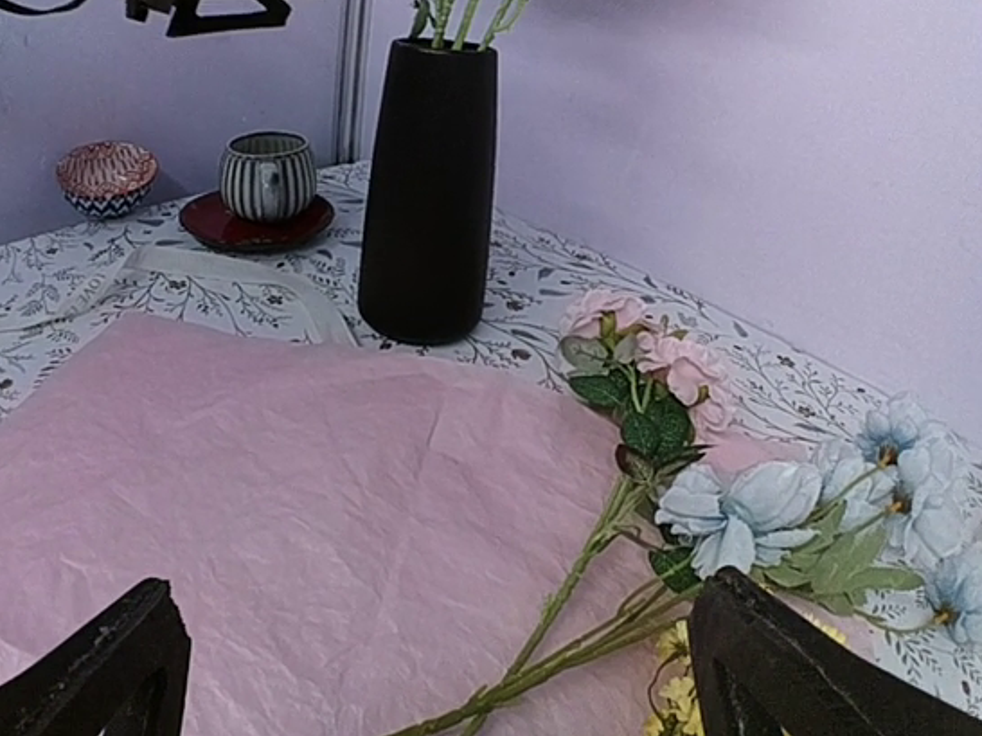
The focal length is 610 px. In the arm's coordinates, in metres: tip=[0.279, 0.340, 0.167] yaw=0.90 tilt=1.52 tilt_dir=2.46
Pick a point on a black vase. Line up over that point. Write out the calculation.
Black vase: pixel (434, 157)
Spot straight below the gripper: below the image
Offset right in the image ~ 0.004 m
Offset up in the image ~ 0.328 m
Image right, in the arm's axes = (cos(yaw), sin(yaw)) = (cos(0.90), sin(0.90)) = (0.622, 0.783)
Image up, in the arm's axes = (-sin(yaw), cos(yaw)) = (-0.783, 0.622)
Move = offset right * image right + offset up * image up = 0.004 * (0.622, 0.783) + 0.328 * (-0.783, 0.622) = (-0.254, 0.207) m
Goal = tip + move = (0.279, 0.340) + (-0.254, 0.207) = (0.025, 0.547) m
Distance to move = sqrt((-0.254)**2 + 0.207**2) = 0.328 m
Lined up before moving (within 0.02 m)? 0.328 >= 0.02, so no
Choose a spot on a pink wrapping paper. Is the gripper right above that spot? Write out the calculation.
Pink wrapping paper: pixel (362, 520)
Spot straight below the gripper: below the image
Offset right in the image ~ -0.024 m
Offset up in the image ~ 0.154 m
Image right, in the arm's axes = (cos(yaw), sin(yaw)) = (cos(0.90), sin(0.90)) = (0.622, 0.783)
Image up, in the arm's axes = (-sin(yaw), cos(yaw)) = (-0.783, 0.622)
Move = offset right * image right + offset up * image up = -0.024 * (0.622, 0.783) + 0.154 * (-0.783, 0.622) = (-0.136, 0.077) m
Goal = tip + move = (0.279, 0.340) + (-0.136, 0.077) = (0.143, 0.417) m
Distance to move = sqrt((-0.136)**2 + 0.077**2) = 0.156 m
Lined up (within 0.02 m)? 0.156 >= 0.02, so no
